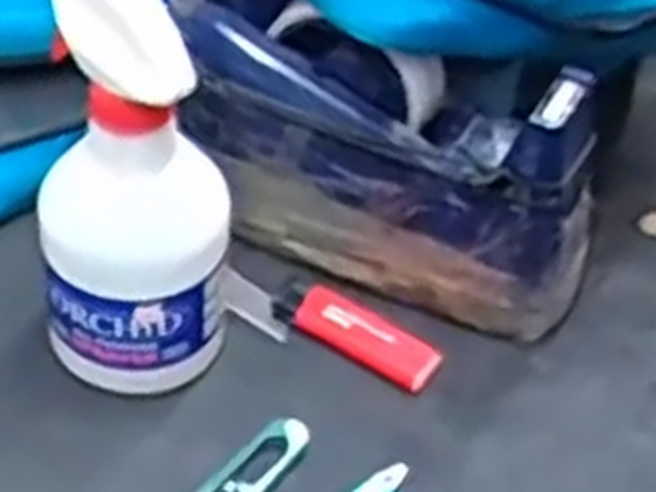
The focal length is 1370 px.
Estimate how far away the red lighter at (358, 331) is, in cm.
62.7
